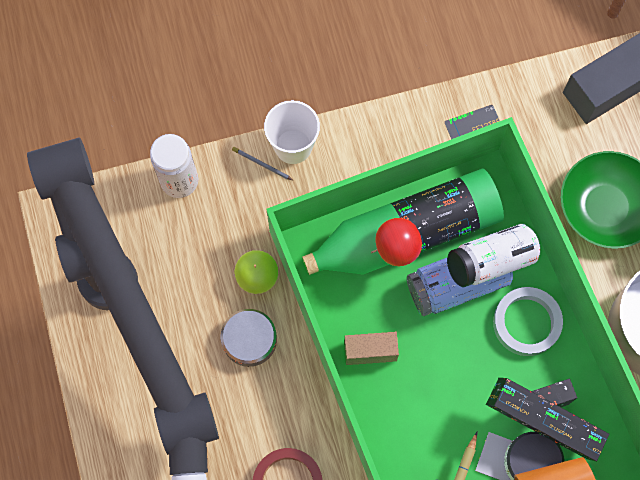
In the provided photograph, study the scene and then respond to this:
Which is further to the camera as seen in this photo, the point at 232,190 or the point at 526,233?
the point at 232,190

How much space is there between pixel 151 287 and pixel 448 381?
1.586 feet

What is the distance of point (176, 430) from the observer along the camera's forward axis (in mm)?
1707

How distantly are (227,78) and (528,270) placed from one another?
1252mm

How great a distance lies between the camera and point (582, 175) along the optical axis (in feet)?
6.429

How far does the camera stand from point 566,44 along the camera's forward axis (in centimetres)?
298.9

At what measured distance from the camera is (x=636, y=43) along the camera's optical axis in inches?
77.10

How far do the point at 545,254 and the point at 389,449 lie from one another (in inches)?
15.49

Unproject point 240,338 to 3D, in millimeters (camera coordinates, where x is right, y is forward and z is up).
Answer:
(-121, 1871, -149)

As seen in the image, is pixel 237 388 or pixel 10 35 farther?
pixel 10 35

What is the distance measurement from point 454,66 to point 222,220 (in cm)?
118.8

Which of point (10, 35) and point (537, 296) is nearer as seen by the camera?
point (537, 296)

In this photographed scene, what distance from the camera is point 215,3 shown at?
3.023 m

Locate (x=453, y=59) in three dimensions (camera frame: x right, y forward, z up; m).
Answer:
(0.323, 2.979, 0.436)

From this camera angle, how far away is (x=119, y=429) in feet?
6.132

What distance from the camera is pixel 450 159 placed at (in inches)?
76.15

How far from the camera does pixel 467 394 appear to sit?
1878 millimetres
